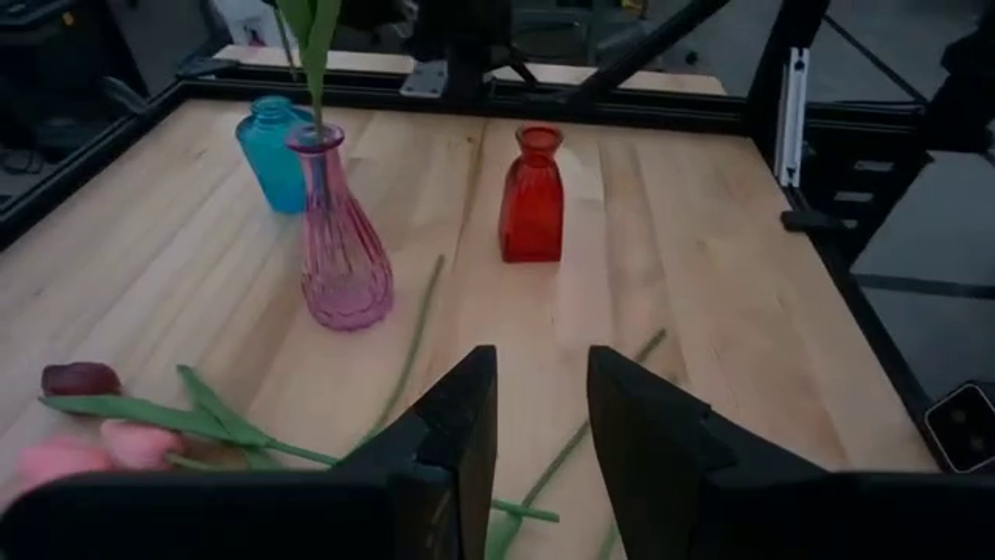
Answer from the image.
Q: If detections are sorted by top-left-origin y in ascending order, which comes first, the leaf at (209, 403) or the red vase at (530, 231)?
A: the red vase
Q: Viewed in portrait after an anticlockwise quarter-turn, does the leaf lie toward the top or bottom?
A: bottom
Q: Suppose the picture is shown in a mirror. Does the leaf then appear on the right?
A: yes
